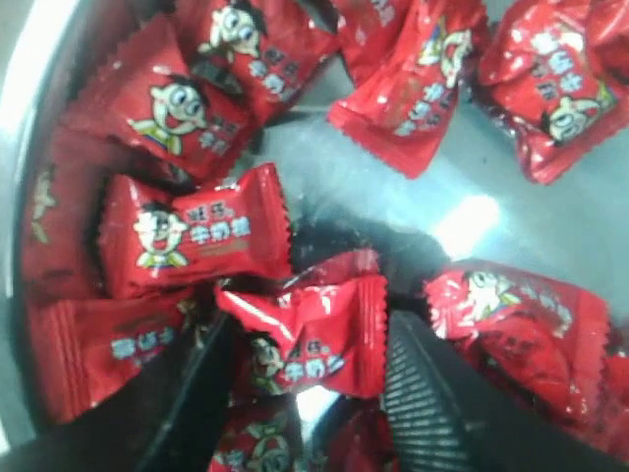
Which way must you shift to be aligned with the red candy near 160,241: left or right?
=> left
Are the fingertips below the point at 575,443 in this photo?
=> no
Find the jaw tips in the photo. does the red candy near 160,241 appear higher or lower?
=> higher
